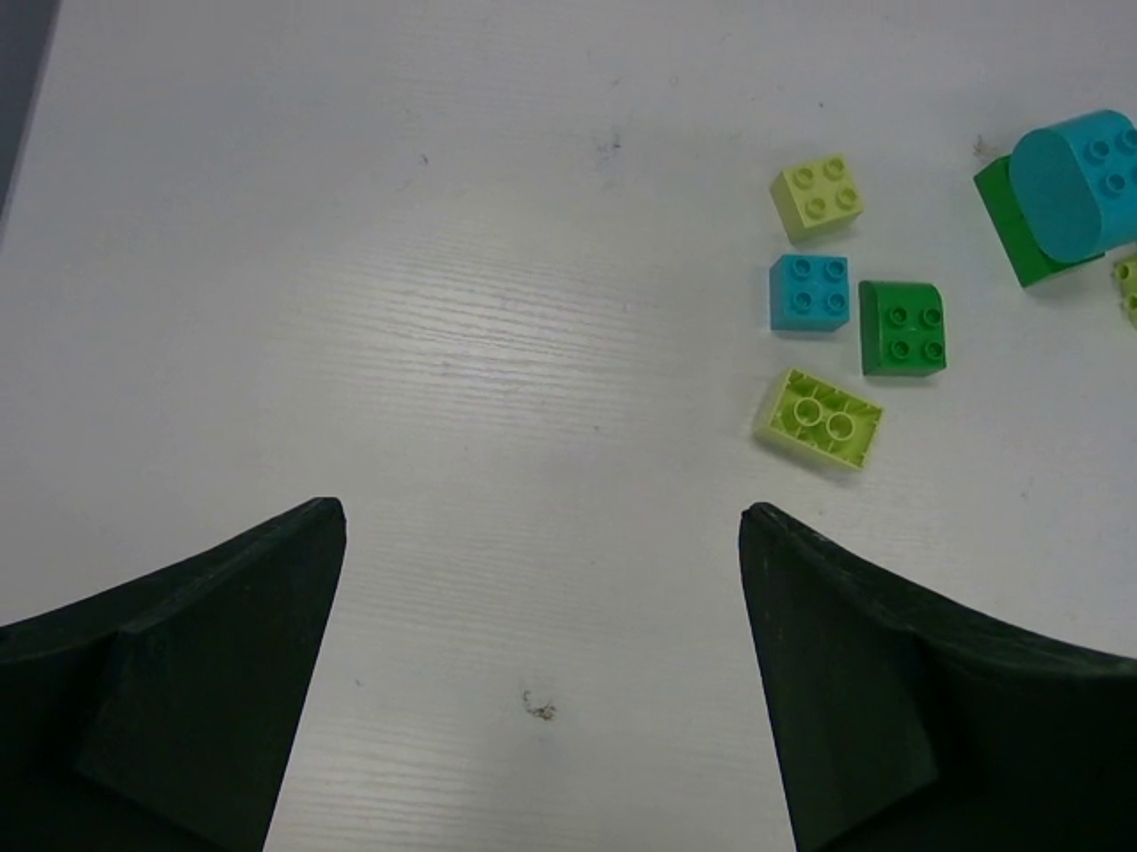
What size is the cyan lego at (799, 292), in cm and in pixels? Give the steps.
Real span ≈ 3.5 cm
Opposite edges: (770, 292), (848, 292)
Span in pixels = 848 − 770 = 78 px
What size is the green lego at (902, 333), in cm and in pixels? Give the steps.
Real span ≈ 4.4 cm
Opposite edges: (900, 282), (904, 375)
Span in pixels = √((904 − 900)² + (375 − 282)²) = 93 px
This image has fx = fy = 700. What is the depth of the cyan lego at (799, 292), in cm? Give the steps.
Distance from the camera = focal length × real span / span in pixels = 700 × 3.5 / 78 = 31.4 cm
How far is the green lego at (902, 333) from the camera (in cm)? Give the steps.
Distance from the camera = focal length × real span / span in pixels = 700 × 4.4 / 93 = 33.1 cm
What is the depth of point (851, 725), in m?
0.090
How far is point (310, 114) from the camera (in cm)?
34.1
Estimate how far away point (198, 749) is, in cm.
9.2
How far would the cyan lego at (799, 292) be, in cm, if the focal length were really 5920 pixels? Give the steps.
Distance from the camera = focal length × real span / span in pixels = 5920 × 3.5 / 78 = 265.6 cm
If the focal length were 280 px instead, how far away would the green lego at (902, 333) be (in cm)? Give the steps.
Distance from the camera = focal length × real span / span in pixels = 280 × 4.4 / 93 = 13.2 cm
